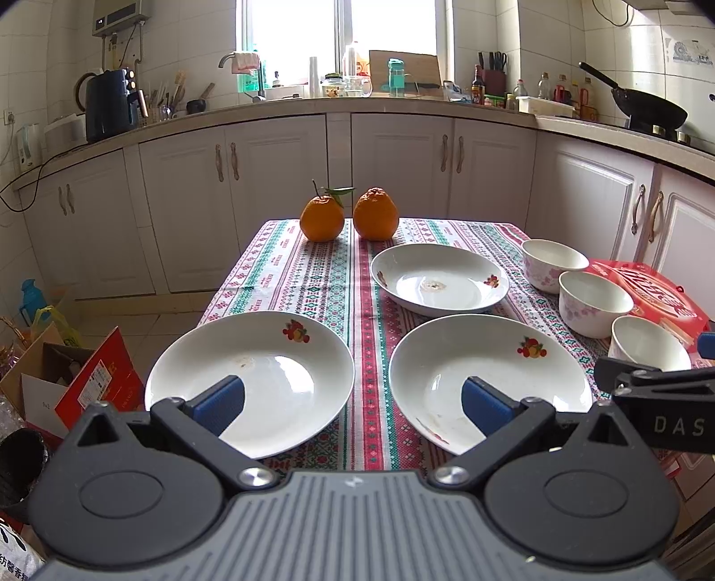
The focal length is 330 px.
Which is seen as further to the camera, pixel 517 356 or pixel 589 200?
pixel 589 200

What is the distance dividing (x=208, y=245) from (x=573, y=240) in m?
1.40

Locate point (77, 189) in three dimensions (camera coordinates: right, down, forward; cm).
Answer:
(-123.3, -49.5, 103.4)

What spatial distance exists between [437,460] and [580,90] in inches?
70.80

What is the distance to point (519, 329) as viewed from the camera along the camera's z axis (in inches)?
12.31

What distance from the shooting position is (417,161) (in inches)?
45.45

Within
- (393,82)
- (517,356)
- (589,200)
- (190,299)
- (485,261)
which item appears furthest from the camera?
(190,299)

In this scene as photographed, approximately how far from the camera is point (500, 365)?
0.31m

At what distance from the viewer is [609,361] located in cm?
13.2

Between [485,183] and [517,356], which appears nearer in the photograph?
[517,356]

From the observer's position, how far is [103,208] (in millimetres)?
1106

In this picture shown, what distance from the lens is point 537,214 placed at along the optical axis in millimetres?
1202

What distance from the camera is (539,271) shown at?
16.25 inches

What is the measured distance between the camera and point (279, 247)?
1.859 ft

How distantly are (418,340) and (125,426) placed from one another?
26.7cm

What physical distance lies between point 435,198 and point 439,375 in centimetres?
107.1

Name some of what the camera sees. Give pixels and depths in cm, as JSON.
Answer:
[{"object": "table", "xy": [358, 286], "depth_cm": 44.7}]

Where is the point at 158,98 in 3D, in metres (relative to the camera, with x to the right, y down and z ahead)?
(-0.993, -1.027, 1.241)
